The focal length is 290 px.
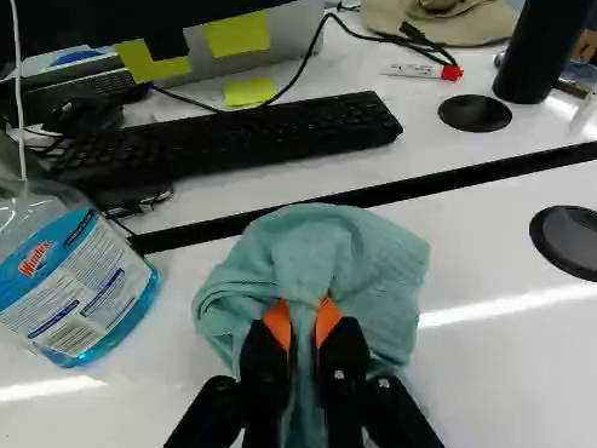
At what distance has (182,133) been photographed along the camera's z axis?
1.329ft

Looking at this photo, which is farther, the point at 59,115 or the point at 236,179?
the point at 59,115

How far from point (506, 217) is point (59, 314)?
400 millimetres

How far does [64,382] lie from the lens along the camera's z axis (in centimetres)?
23.1

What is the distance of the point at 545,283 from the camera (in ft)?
0.797

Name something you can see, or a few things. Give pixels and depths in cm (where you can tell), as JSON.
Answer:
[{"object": "green towel", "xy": [356, 262]}, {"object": "keyboard", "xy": [229, 142], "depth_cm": 38.1}, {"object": "round black cap", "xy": [586, 243], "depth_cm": 26.0}]

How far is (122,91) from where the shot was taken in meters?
0.534

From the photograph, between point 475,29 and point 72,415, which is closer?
point 72,415

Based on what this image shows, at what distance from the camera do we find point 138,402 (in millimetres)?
214

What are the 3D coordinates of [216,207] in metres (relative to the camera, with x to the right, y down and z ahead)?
(-0.097, -0.018, 0.346)

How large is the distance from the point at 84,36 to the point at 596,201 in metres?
0.549

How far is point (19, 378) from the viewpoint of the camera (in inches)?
9.31

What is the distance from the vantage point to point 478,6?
549mm

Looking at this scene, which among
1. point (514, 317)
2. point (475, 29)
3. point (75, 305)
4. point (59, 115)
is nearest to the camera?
point (75, 305)

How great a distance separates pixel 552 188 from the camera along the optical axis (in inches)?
12.30

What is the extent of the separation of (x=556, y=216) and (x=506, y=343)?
15.4cm

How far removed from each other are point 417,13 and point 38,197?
68.4 centimetres

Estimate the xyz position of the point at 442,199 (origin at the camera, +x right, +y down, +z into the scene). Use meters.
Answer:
(0.158, -0.026, 0.321)
